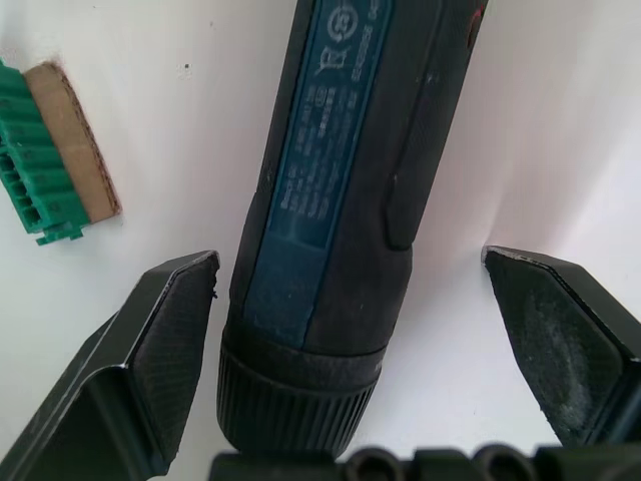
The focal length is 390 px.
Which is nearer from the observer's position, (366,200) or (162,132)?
(366,200)

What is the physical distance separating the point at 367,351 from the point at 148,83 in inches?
3.46

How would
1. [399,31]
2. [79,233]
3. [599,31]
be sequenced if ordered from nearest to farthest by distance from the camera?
[399,31]
[599,31]
[79,233]

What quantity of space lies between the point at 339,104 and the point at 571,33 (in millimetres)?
57

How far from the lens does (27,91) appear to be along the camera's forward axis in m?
0.106

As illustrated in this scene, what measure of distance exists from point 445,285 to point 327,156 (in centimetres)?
5.1

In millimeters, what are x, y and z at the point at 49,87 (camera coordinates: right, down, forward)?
(-75, -41, 106)

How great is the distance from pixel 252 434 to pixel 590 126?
0.102 metres

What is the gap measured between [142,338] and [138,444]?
18mm

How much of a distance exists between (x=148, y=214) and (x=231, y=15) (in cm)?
5.8

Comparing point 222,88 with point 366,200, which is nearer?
point 366,200

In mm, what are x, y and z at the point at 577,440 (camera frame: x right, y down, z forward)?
(46, 36, 69)

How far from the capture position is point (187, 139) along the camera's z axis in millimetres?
105

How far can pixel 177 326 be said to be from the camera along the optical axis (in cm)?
7.9

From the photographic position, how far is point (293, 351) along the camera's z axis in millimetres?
76

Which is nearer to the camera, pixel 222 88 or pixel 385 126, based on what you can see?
pixel 385 126

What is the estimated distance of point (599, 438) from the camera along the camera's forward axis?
6.4 cm

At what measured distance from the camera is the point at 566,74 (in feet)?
0.281

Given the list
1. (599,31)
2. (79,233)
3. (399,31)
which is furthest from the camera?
(79,233)

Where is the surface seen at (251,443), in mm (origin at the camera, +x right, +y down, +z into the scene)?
(-15, 44, 84)

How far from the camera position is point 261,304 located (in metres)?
0.077

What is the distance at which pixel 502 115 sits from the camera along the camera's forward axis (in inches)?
3.48

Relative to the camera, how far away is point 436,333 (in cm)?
10.1
